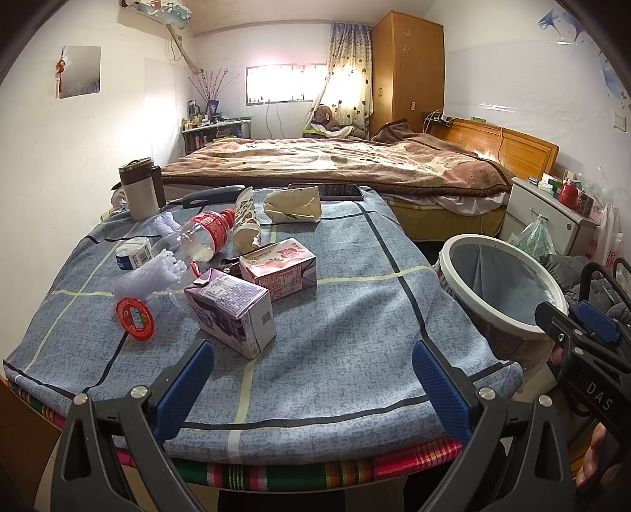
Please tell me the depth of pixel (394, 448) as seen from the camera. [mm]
114 mm
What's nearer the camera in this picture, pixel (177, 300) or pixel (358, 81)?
Pixel (177, 300)
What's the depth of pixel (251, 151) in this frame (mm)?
1284 mm
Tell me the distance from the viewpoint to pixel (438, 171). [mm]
1106 mm
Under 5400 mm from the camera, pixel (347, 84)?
Yes
